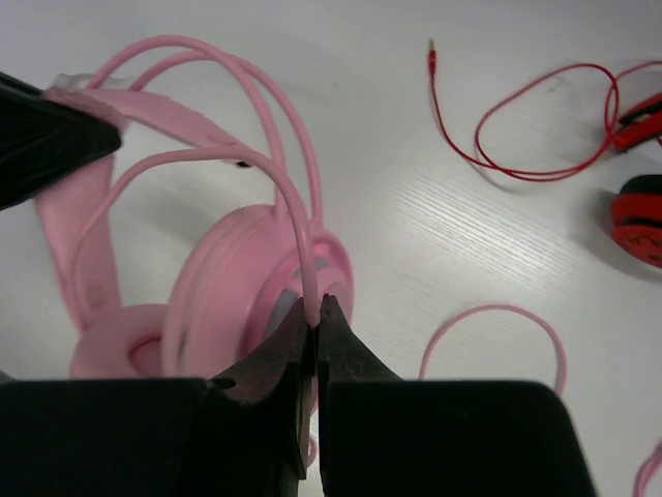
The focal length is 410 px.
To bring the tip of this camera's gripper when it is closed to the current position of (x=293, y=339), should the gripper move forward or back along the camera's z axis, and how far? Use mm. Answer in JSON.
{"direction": "back", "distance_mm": 48}

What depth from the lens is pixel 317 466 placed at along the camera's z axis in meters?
0.060

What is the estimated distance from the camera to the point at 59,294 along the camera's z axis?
0.414m

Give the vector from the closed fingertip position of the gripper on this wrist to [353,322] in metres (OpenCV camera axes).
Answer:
(0.025, 0.049, 0.246)

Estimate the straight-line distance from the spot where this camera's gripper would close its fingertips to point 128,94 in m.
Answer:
0.158

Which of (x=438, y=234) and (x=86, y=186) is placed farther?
(x=438, y=234)

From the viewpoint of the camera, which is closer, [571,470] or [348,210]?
[571,470]

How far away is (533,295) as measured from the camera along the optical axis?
15.27 inches

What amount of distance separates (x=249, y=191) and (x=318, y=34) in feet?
0.579

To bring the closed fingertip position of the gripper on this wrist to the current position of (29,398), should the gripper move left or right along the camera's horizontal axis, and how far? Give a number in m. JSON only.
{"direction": "left", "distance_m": 0.020}

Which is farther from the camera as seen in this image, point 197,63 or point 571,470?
point 197,63

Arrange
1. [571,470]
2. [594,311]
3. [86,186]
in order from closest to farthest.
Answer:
[571,470] → [86,186] → [594,311]

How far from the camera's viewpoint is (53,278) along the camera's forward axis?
1.364 ft

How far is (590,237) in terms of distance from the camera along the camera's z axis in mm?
389

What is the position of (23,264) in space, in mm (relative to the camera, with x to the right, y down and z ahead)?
(-321, 13, 418)

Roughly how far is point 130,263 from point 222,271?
12.35 inches

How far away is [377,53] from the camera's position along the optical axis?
0.414 meters

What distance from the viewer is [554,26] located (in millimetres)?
405

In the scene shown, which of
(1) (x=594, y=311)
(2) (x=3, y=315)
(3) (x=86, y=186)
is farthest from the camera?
(2) (x=3, y=315)

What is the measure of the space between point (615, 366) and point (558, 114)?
9.72 inches

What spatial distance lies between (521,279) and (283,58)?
0.324 m

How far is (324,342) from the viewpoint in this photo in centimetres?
9.8

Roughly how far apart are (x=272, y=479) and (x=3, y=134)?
0.224 m

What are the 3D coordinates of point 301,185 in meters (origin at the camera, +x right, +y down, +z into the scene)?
(-0.031, -0.065, 0.408)

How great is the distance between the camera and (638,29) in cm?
40.0

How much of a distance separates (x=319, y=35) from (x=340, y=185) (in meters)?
0.159

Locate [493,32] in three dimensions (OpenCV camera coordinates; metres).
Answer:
(0.162, -0.221, 0.408)
